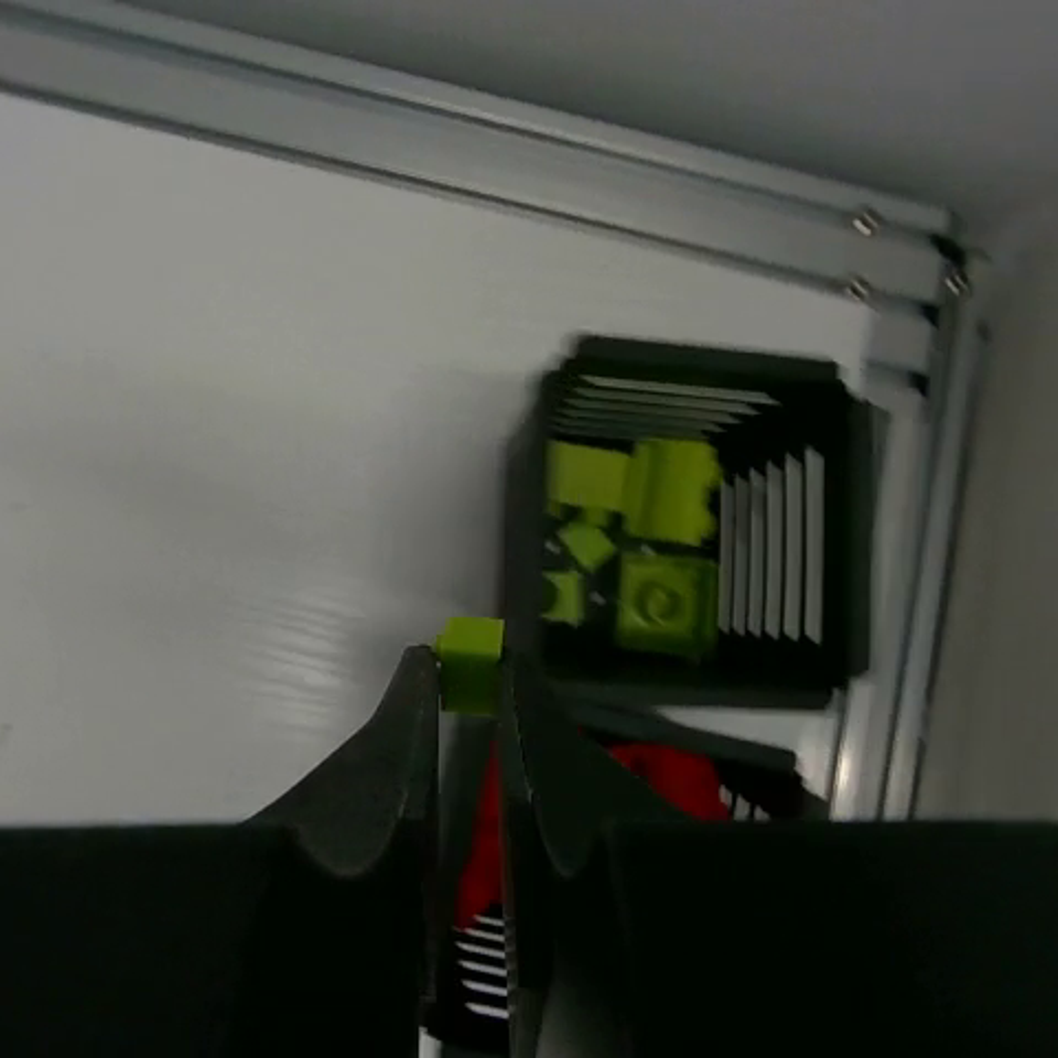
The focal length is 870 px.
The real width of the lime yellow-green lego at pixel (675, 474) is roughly 26 mm.
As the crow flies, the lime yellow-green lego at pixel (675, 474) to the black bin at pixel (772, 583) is 43 mm.
